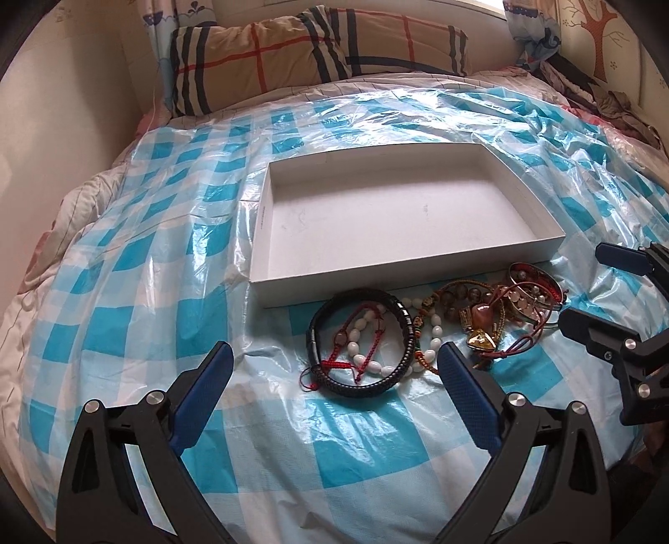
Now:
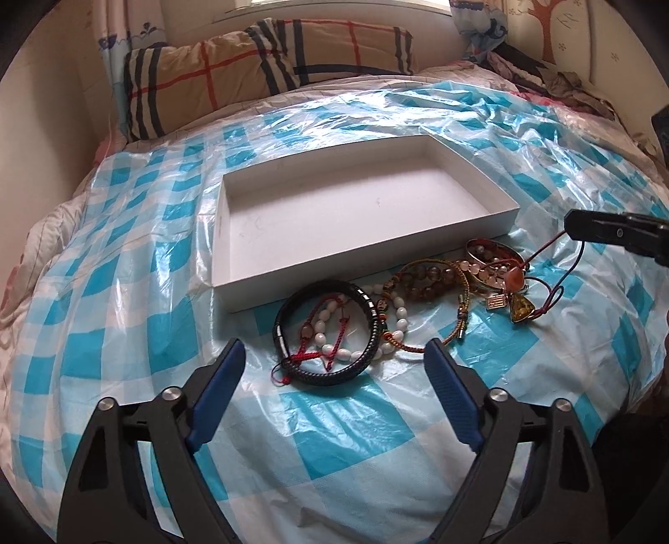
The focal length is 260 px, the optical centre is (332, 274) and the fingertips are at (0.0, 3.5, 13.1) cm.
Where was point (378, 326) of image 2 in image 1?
[413, 344]
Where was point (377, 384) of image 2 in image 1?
[402, 402]
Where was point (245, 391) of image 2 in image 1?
[271, 393]
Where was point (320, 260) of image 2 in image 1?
[363, 269]
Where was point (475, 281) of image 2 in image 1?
[513, 309]
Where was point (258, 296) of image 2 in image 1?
[296, 295]
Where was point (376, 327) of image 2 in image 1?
[411, 345]
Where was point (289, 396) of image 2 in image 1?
[315, 403]
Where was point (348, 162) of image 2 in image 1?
[398, 164]
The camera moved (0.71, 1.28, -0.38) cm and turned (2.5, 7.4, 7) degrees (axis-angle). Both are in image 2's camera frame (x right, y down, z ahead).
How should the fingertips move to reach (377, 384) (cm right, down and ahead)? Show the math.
In image 1: (402, 402)
Lens distortion: too large to triangulate
Depth ≈ 14.5 cm
Right of the camera ≈ 2.7 cm
Down from the camera ≈ 6.7 cm
From the fingertips = (right, down, depth) − fingertips = (2.7, 6.7, 14.5) − (0.0, 3.5, 13.1) = (2.7, 3.2, 1.4) cm
Between the fingers? no
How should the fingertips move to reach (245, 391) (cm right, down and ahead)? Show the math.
In image 1: (271, 393)
Lens distortion: large, but it has little effect on this depth
Corrected for the turn = (271, 393) rotated by (-2.5, -7.4, -7) degrees = (249, 421)
Parallax in y = 421 − 391 = 30 px
Pixels from centre = 421 − 274 = 147 px
Depth = (focal length × move down − pixels from centre × move ahead) / parallax = (260 × 1.28 − 147 × (-0.38)) / 30 = (332.8 − (-55.86)) / 30 = 388.66 / 30 = 13.0 cm
Right of the camera ≈ -4.9 cm
Down from the camera ≈ 6.7 cm
From the fingertips = (right, down, depth) − fingertips = (-4.9, 6.7, 13.0) − (0.0, 3.5, 13.1) = (-4.9, 3.2, -0.1) cm
Between the fingers? no
